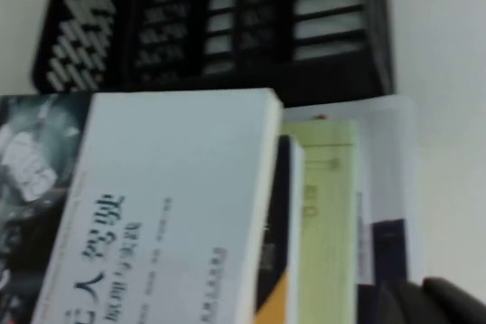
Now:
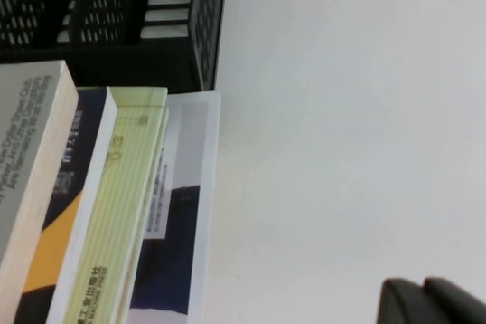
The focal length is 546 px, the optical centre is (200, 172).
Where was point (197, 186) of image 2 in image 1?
[401, 220]
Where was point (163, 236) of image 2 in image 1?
[369, 280]
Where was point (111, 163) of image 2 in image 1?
[308, 220]
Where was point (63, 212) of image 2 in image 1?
[272, 292]
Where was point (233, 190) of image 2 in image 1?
[435, 199]
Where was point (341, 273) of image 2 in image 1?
out of view
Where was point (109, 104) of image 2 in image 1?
[296, 154]
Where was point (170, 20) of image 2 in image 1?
out of view
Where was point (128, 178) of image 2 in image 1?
[331, 240]
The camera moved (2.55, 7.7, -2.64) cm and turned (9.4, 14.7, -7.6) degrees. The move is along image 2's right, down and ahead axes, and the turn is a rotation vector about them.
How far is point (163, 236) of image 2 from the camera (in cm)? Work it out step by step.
In image 1: (369, 280)
Lens distortion: small
Without the rotation = (369, 280) rotated by (-9.4, -14.7, 7.6) degrees = (207, 383)
Shift in y = 383 - 236 = 147 px
Pixels from centre = 383 - 172 = 211 px
Depth = (focal length * move down - pixels from centre * move ahead) / shift = (546 * 7.7 - 211 * (-2.64)) / 147 = (4204.2 - (-557.04)) / 147 = 4761.24 / 147 = 32.4 cm
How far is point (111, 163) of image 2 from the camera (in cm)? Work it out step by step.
In image 1: (308, 220)
Lens distortion: small
Without the rotation = (308, 220) rotated by (-9.4, -14.7, 7.6) degrees = (154, 316)
Shift in y = 316 - 163 = 153 px
Pixels from centre = 316 - 172 = 144 px
Depth = (focal length * move down - pixels from centre * move ahead) / shift = (546 * 7.7 - 144 * (-2.64)) / 153 = (4204.2 - (-380.16)) / 153 = 4584.36 / 153 = 30.0 cm
